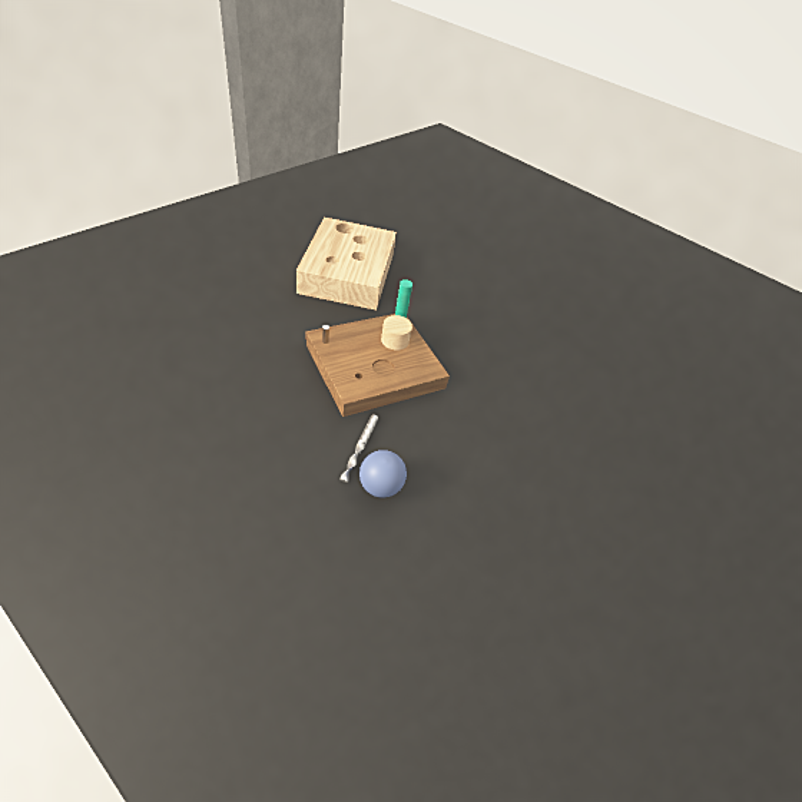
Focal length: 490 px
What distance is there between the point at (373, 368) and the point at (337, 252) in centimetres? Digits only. 18.5
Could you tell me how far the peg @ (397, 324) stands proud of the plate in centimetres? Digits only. 2.2
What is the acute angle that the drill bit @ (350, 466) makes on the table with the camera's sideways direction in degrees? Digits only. 72
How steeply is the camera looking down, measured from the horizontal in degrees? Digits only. 48
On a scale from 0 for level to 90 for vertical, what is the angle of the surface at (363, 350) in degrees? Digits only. 0
